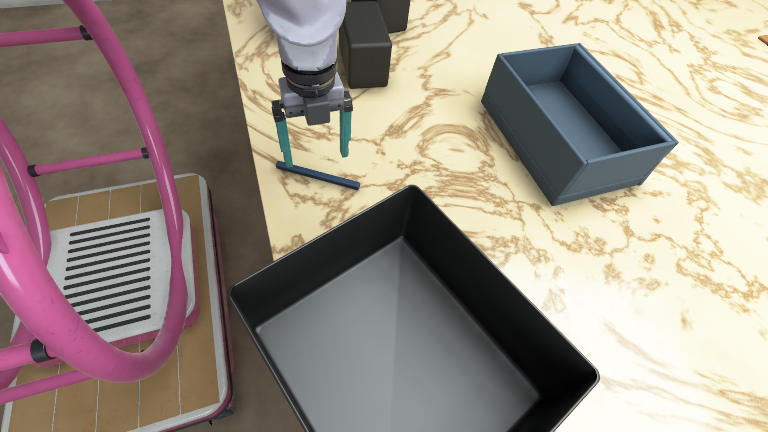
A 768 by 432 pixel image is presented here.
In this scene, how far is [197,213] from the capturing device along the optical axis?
4.146 feet

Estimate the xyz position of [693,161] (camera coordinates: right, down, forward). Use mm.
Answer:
(652, -115, 820)

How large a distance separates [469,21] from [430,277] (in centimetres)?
78.7

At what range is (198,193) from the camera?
1308 mm

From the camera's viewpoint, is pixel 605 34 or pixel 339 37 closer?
pixel 339 37

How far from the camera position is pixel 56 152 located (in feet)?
5.229

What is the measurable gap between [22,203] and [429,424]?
3.967ft

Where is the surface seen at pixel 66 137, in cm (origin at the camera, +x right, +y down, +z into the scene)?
(-134.1, -33.2, 164.2)

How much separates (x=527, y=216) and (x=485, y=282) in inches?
9.61

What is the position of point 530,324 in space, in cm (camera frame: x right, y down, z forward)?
(17.9, 13.2, 47.4)

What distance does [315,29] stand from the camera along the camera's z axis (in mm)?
415

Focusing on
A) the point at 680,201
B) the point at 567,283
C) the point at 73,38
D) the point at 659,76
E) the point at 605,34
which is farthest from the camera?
the point at 605,34

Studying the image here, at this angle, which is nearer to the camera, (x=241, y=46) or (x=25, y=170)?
(x=241, y=46)

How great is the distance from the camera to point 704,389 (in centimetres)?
55.4

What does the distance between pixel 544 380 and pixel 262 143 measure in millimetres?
617

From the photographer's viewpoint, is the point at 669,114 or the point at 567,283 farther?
the point at 669,114

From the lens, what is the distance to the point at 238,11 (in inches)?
39.20

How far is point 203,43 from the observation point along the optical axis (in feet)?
6.830

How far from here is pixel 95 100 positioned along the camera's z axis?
177.8 cm

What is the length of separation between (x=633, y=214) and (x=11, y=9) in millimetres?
3060

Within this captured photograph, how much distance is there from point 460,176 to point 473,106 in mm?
212

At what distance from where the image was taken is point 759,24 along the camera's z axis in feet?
3.899

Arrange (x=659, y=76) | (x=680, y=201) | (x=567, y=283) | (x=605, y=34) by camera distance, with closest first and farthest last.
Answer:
(x=567, y=283), (x=680, y=201), (x=659, y=76), (x=605, y=34)
